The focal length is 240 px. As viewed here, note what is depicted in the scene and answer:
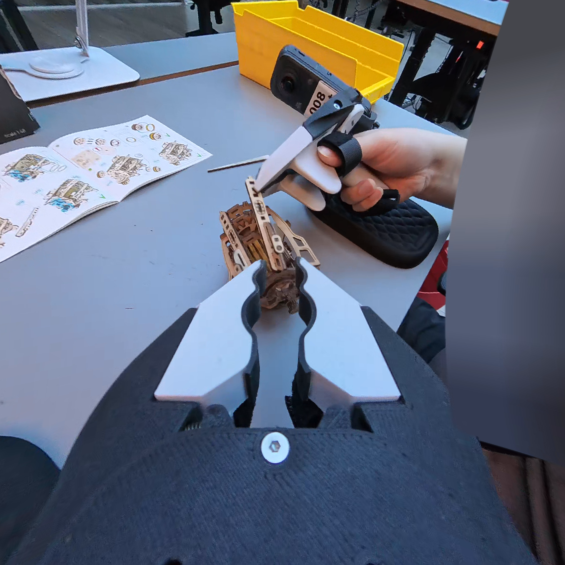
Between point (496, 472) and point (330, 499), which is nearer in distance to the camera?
point (330, 499)

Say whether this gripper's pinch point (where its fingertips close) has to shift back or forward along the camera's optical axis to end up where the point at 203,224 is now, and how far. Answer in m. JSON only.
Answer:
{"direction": "forward", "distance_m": 0.129}

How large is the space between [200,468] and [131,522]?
12 millimetres

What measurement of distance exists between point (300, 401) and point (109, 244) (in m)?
0.245

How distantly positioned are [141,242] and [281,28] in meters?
0.458

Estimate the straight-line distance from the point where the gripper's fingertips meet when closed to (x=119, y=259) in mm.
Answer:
187

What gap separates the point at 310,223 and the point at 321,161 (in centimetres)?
10.8

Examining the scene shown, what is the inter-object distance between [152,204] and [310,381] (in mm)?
299

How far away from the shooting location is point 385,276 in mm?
285

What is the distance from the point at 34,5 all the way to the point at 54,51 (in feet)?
12.865

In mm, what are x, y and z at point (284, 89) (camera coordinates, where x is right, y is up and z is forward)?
(2, 212, 261)

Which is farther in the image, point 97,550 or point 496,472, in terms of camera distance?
point 496,472

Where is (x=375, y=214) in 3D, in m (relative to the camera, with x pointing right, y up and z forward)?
(0.101, 0.074, 0.259)

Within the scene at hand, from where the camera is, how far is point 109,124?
0.357 metres

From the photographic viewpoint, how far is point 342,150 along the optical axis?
0.196 meters

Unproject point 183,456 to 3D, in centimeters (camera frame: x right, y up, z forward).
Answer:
(-2.0, -3.6, 4.9)

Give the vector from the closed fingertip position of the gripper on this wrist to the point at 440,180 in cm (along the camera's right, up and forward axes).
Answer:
(16.7, 9.3, 9.7)

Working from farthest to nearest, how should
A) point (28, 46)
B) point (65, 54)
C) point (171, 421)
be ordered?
point (28, 46), point (65, 54), point (171, 421)

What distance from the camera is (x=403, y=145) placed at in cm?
21.7

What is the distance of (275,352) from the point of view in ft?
0.707

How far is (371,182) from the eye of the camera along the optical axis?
22.4 cm

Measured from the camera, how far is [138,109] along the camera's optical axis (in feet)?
1.278

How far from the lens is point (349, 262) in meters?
0.287

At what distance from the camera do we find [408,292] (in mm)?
276

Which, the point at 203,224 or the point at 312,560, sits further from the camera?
the point at 203,224

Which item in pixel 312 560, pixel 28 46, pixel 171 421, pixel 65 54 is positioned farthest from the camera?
pixel 28 46

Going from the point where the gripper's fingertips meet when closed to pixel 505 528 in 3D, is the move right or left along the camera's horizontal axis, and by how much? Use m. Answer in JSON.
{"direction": "right", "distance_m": 0.041}
